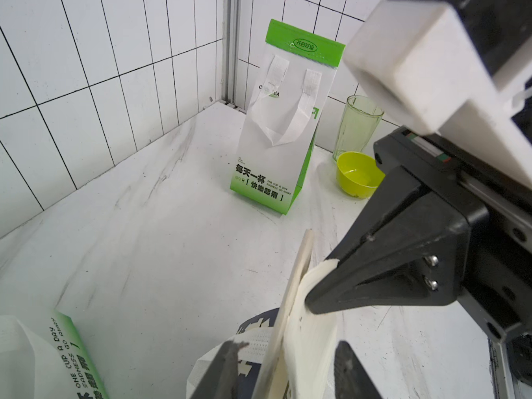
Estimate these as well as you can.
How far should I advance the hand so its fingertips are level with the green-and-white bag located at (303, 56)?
15.2 inches

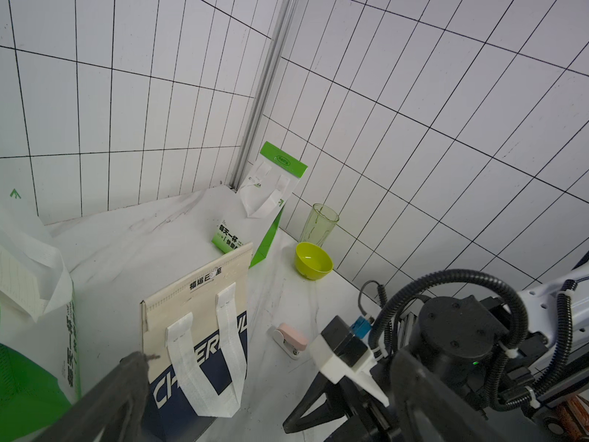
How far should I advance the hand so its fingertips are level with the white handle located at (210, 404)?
3.5 inches

